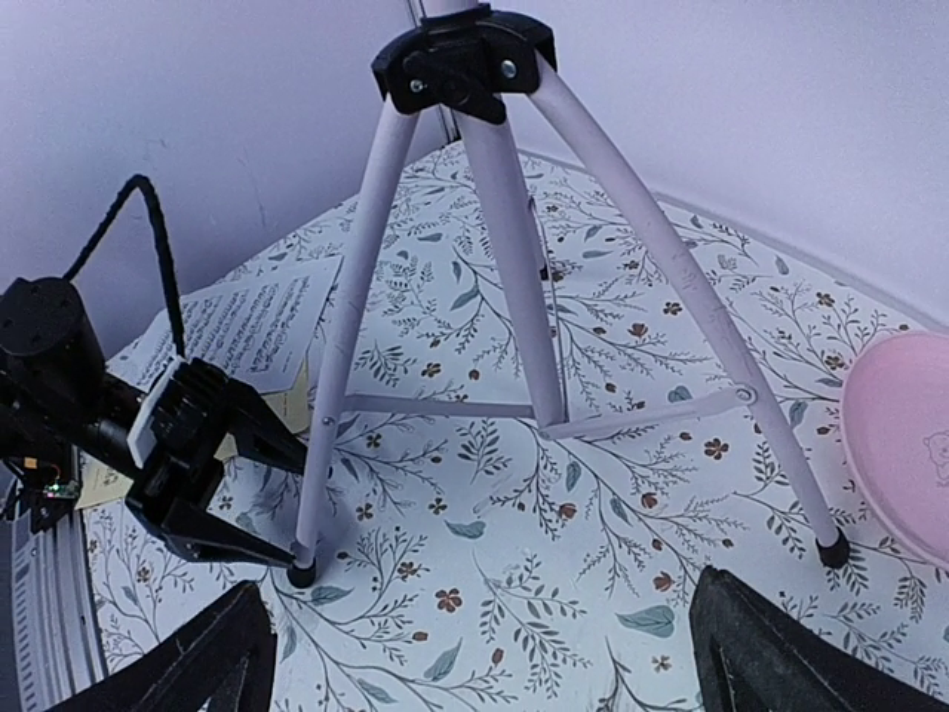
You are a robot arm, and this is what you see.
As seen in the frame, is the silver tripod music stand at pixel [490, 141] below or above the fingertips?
In the frame, the silver tripod music stand at pixel [490, 141] is above the fingertips.

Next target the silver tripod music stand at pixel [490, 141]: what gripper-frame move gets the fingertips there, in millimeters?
Relative to the jaws and in their own frame, the silver tripod music stand is 4 millimetres to the right, 83 millimetres up and 125 millimetres forward.

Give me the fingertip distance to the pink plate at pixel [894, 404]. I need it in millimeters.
Measured at the fingertips, my distance to the pink plate is 358 millimetres.

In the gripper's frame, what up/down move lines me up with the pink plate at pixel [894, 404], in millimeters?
For the arm to point straight at the pink plate at pixel [894, 404], its up/down shift in the end effector's frame is 66 millimetres down.

